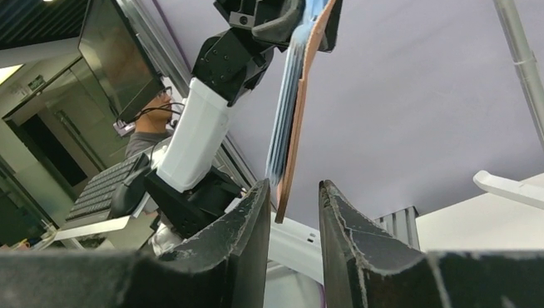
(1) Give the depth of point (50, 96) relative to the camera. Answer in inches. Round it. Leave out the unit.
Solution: 196
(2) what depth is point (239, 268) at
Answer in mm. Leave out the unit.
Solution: 70
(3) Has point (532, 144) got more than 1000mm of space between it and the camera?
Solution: no
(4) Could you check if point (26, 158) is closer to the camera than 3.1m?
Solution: no
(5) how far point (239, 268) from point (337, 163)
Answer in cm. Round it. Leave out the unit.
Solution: 72
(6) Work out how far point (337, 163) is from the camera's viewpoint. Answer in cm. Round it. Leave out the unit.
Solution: 77
